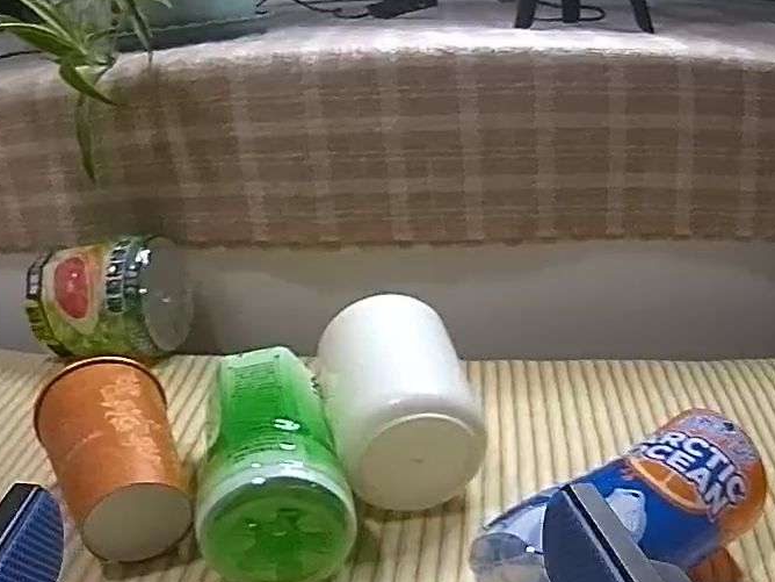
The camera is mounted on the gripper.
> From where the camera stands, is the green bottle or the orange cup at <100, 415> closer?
green bottle
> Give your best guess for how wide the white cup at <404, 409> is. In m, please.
0.067
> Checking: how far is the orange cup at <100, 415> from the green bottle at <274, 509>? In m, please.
0.098
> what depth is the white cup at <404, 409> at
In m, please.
0.301
